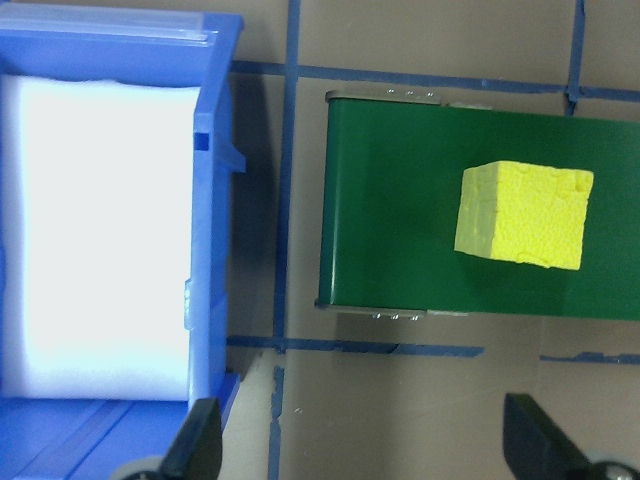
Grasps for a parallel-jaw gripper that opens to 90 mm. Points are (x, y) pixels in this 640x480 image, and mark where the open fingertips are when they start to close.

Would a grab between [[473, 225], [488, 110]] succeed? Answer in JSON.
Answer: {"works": false, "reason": "finger_hits_object"}

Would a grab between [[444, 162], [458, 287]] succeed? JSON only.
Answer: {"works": false, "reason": "slips"}

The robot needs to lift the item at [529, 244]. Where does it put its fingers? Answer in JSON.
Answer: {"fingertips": [[516, 151], [530, 277]]}

